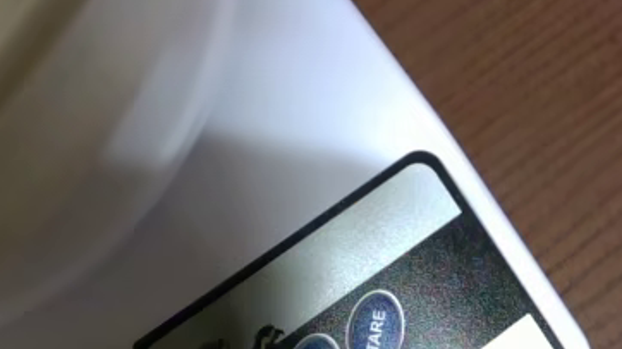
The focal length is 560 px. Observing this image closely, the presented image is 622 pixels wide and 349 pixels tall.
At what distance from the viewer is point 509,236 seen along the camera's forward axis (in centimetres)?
11.3

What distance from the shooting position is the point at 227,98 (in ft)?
0.35

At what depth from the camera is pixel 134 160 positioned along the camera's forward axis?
4.13 inches

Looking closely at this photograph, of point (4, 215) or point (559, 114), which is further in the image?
point (559, 114)

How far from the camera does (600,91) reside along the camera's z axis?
0.14m

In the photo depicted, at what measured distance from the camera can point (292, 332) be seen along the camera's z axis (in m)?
0.10

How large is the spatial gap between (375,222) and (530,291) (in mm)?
33

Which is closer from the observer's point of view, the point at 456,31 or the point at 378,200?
the point at 378,200

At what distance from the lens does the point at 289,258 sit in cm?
10.6

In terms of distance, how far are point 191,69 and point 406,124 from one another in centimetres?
4.3

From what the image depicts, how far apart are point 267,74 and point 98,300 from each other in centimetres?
5.4

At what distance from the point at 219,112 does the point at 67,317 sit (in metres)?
0.05

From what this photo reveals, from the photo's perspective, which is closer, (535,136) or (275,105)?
(275,105)

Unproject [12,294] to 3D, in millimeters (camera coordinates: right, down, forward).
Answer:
(-56, 23, 99)

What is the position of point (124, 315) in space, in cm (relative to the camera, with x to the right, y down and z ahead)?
(-3.5, 2.6, 10.0)

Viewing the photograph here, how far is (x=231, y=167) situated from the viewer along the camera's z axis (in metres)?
0.11

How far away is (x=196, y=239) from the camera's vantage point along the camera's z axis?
104 mm

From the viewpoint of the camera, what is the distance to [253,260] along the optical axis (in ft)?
0.34

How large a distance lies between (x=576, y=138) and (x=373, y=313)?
2.65 inches

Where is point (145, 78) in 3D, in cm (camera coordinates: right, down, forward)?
(-3.3, -1.9, 10.7)
